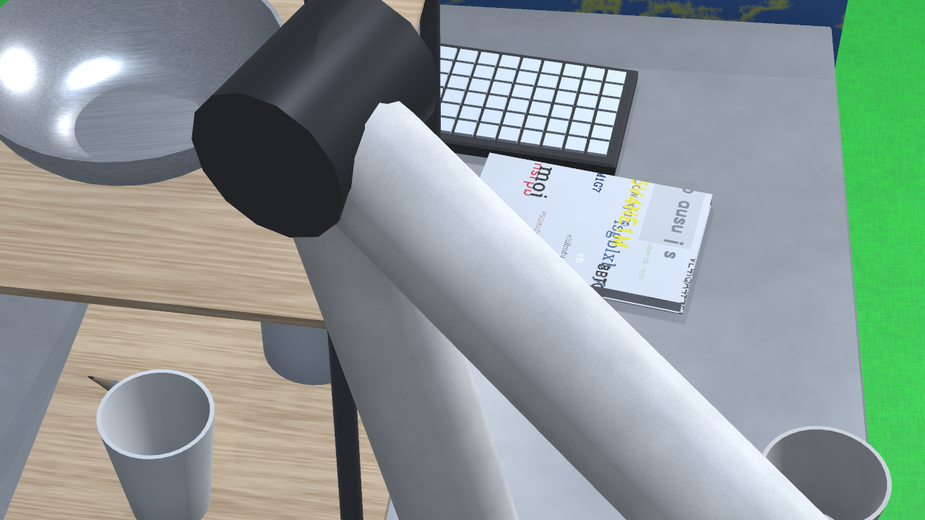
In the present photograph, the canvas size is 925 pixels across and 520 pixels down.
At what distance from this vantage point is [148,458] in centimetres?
118.3

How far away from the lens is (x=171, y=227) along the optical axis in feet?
3.41

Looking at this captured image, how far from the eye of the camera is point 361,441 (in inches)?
51.85

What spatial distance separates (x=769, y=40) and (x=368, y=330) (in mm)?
917

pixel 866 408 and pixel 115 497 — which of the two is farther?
pixel 866 408

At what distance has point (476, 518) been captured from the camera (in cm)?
91.0

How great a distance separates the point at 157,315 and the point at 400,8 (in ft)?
1.18

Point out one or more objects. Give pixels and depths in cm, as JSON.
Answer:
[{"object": "bowl", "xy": [118, 81], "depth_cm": 112.3}]

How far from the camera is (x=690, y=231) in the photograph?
1.46 m

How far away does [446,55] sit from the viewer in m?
1.61

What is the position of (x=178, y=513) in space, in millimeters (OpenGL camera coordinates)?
(-193, -172, -1241)

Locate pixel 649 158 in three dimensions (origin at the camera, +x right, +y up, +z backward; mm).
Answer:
(158, 86, -1545)

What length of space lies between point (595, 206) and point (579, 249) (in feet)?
0.17

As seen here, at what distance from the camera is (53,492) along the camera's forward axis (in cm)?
128.3

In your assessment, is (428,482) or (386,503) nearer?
(428,482)

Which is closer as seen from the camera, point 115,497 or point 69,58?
point 69,58

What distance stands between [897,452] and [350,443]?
4.006 ft

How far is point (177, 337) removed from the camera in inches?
54.65
